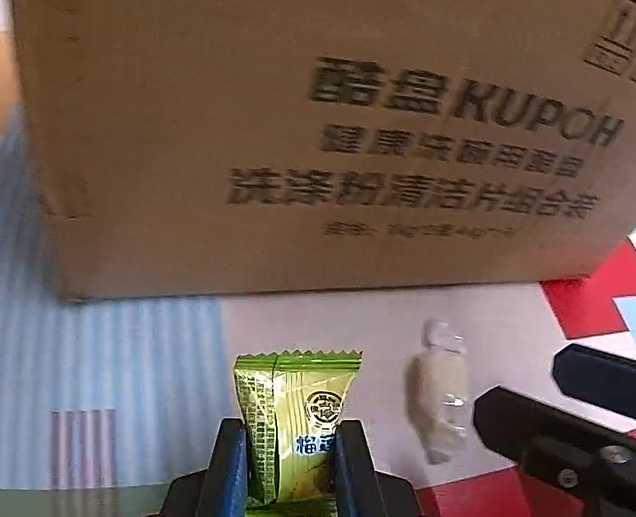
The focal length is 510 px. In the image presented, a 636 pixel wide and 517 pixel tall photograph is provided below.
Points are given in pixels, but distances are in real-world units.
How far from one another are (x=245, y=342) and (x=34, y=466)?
0.263 ft

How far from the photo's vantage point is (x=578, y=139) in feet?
0.463

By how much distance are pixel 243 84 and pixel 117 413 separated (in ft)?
0.335

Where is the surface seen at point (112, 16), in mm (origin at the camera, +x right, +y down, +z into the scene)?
(-39, -49, 86)

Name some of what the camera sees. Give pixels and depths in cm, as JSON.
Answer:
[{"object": "green wrapped candy", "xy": [296, 421], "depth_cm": 11.4}, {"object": "large cardboard box", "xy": [335, 79], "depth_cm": 11.1}]

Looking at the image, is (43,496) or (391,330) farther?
(391,330)

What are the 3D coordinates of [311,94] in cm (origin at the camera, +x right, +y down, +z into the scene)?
(-0.1, -3.8, 11.3)

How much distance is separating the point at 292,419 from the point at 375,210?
68 mm

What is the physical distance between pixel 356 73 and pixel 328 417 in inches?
3.17

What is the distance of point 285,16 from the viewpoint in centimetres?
9.5

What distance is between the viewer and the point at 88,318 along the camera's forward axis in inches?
6.22

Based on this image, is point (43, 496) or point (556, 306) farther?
point (556, 306)

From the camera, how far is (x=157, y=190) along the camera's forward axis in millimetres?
126

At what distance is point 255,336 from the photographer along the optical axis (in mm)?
169

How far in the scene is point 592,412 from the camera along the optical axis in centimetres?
18.1

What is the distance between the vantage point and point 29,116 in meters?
0.098

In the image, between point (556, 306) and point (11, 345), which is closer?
point (11, 345)

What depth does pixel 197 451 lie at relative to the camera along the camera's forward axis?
0.456 ft
